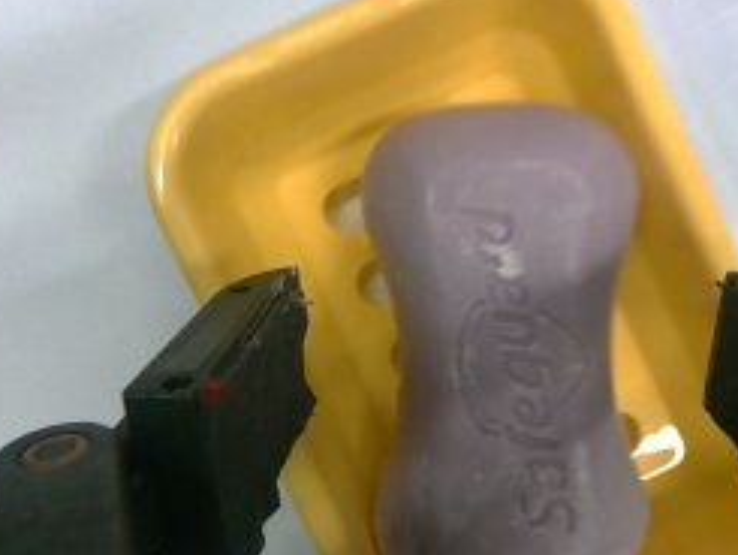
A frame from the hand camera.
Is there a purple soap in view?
Yes

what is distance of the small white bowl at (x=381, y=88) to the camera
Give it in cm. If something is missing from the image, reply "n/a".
n/a

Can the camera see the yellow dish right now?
Yes

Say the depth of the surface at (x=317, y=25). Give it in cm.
12 centimeters

